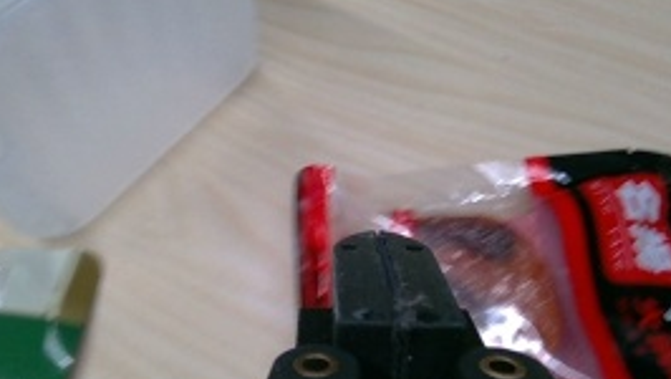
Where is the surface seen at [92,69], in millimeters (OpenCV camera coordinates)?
(-74, -36, 167)

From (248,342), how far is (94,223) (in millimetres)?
81

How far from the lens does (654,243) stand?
0.581ft

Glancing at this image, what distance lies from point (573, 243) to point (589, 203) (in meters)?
0.017

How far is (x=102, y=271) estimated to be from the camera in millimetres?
197

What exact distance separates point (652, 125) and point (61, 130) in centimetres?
22.4

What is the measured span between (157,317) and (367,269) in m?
0.119

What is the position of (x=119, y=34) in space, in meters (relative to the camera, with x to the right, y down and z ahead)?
(-0.066, -0.048, 0.171)

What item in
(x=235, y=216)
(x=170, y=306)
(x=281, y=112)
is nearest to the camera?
(x=170, y=306)

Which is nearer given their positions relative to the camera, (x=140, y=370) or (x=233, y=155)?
(x=140, y=370)

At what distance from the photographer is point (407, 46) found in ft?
0.879

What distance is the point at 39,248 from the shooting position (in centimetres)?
19.9

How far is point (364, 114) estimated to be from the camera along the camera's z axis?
241mm

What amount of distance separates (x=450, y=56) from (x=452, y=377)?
0.210m

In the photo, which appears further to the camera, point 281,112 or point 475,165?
point 281,112

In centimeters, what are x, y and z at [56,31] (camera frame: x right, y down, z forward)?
(-7.5, -4.2, 14.9)

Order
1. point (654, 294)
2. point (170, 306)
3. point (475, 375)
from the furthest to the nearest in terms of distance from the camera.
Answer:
point (170, 306)
point (654, 294)
point (475, 375)

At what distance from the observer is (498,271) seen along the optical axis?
0.579 feet

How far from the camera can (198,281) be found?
19.3cm

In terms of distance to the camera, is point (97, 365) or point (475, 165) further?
point (475, 165)

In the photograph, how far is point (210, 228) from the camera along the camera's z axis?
0.681 feet

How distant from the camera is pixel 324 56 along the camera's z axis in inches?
10.43

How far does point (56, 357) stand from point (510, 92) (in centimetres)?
20.7
